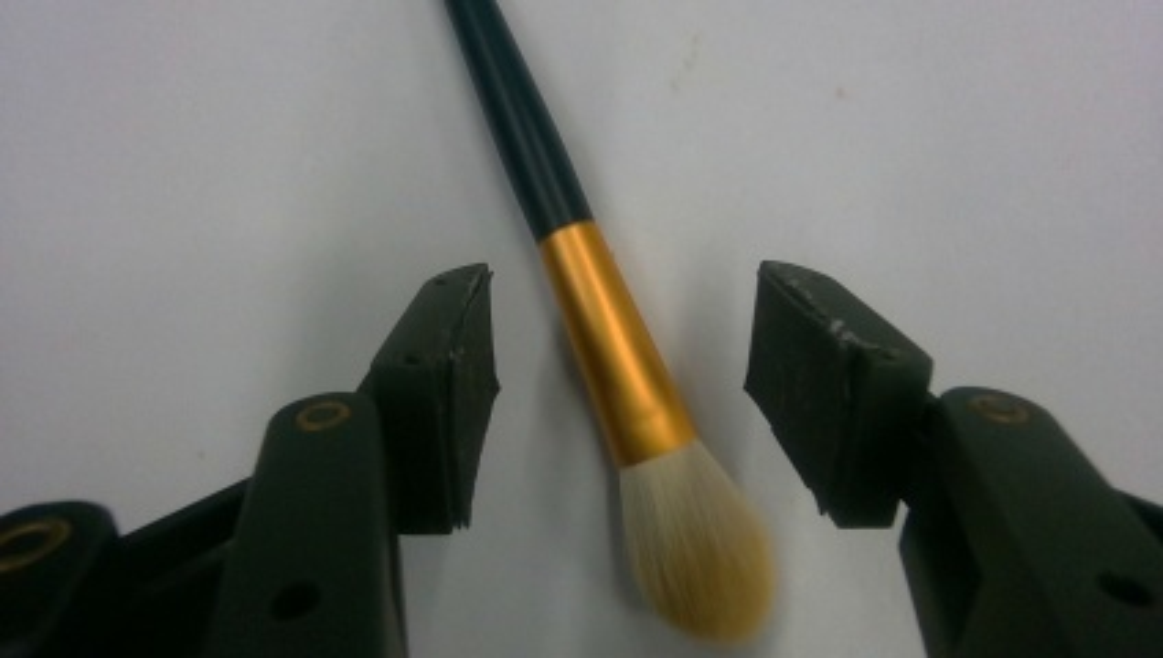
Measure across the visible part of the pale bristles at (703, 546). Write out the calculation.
Actual span ≈ 2.5 cm
Opposite edges: (631, 575), (761, 524)
Span in the image = √((761 - 631)² + (575 - 524)²) = 140 px
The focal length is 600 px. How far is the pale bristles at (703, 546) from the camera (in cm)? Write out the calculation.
Depth = focal length × actual span / span in the image = 600 × 2.5 / 140 = 10.7 cm
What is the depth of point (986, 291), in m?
0.122
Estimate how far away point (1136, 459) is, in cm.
11.8
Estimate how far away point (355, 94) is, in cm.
12.8
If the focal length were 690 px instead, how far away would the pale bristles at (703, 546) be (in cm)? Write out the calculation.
Depth = focal length × actual span / span in the image = 690 × 2.5 / 140 = 12.3 cm
